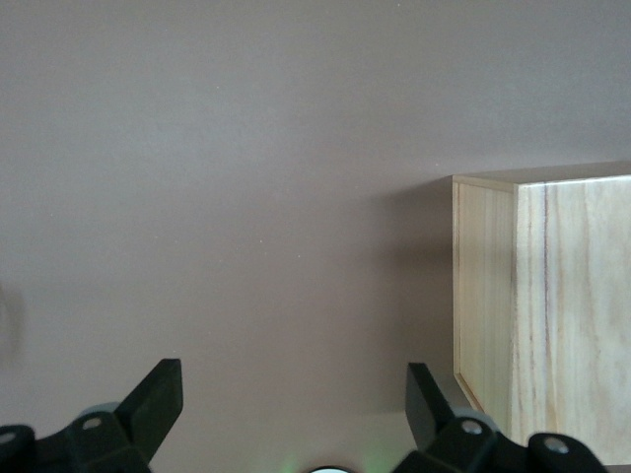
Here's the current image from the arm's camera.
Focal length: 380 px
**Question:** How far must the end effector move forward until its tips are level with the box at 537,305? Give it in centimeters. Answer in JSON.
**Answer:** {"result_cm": 24.8}

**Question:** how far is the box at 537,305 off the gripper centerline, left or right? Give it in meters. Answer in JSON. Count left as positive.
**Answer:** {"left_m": -0.249}

